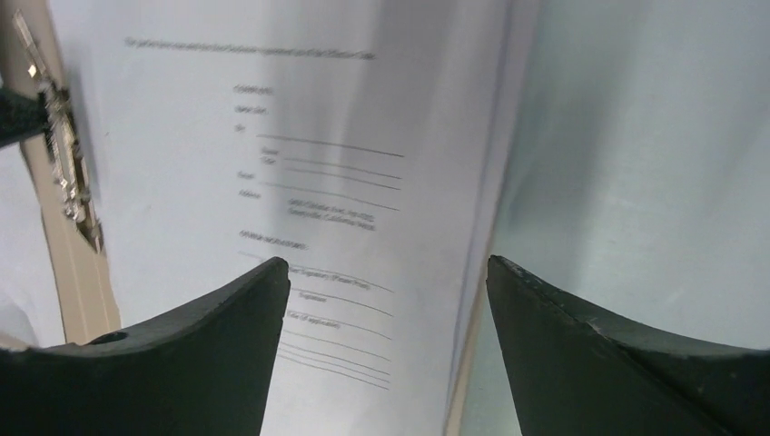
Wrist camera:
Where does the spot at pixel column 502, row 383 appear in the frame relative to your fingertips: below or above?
Below
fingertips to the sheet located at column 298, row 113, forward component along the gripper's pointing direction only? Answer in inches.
2.5 inches
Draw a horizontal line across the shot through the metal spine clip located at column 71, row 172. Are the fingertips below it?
Yep
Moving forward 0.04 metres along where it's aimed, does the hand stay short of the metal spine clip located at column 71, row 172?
Yep
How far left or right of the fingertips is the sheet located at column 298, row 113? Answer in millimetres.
38 millimetres left
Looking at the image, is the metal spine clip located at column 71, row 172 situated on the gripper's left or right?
Left
